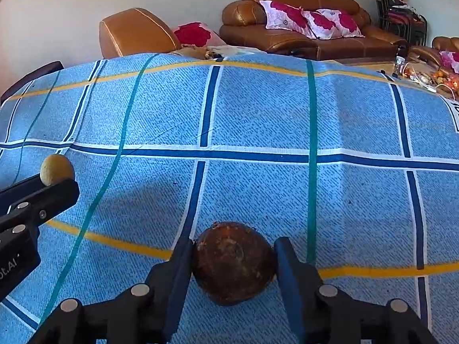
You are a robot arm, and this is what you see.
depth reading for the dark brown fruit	11 cm.
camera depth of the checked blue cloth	17 cm.
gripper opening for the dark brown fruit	4 cm.
